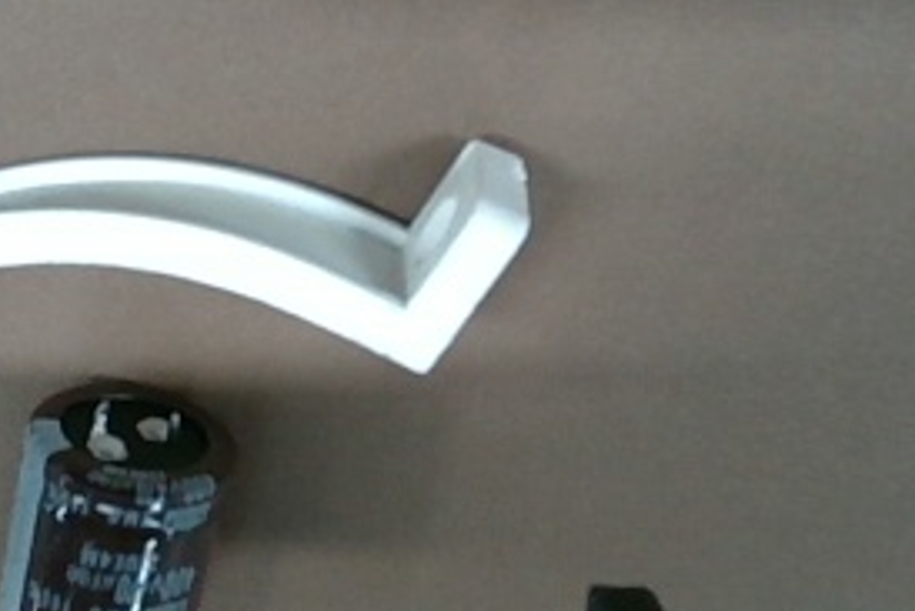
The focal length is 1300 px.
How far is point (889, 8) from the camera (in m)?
0.175
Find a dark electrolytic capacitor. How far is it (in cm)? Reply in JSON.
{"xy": [121, 462], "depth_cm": 17.9}
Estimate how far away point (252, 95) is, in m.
0.185
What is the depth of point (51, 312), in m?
0.197
